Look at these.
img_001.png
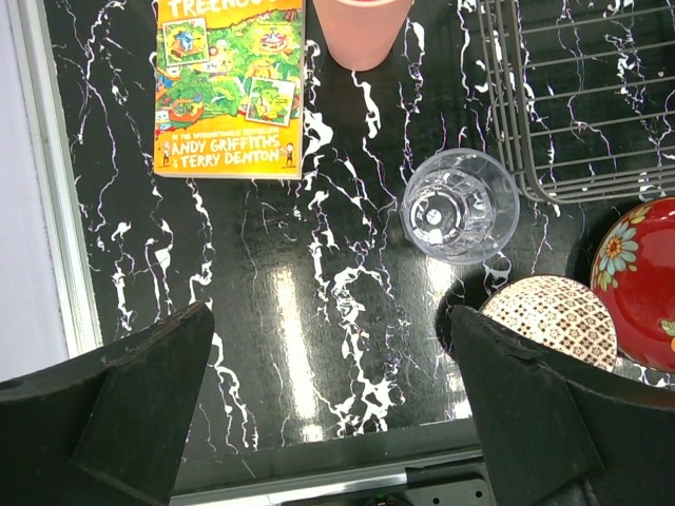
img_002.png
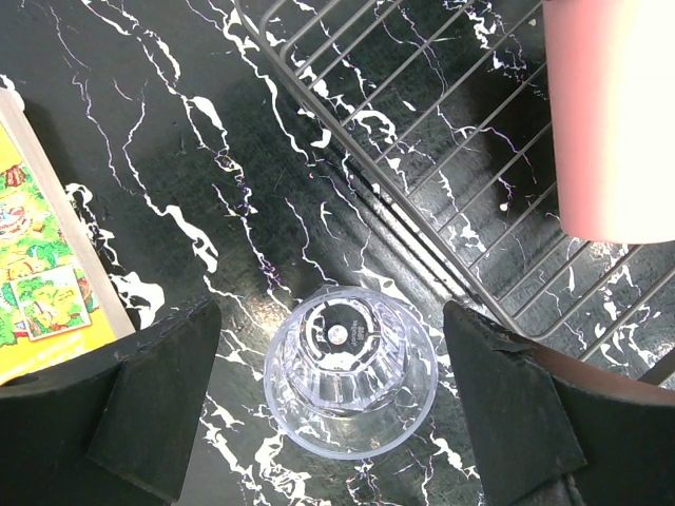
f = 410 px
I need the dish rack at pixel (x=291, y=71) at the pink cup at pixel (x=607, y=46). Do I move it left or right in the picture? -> right
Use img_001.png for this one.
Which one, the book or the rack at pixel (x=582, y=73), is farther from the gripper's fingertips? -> the rack
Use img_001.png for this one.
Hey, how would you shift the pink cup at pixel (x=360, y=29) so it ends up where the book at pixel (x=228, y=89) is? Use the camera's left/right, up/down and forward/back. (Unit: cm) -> left 11.3cm / down 1.4cm / forward 7.1cm
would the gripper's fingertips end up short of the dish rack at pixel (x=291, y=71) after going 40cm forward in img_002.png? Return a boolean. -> false
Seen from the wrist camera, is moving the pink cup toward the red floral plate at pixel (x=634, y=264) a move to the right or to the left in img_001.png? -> right
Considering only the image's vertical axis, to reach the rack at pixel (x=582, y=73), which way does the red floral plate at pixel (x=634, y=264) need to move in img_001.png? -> up
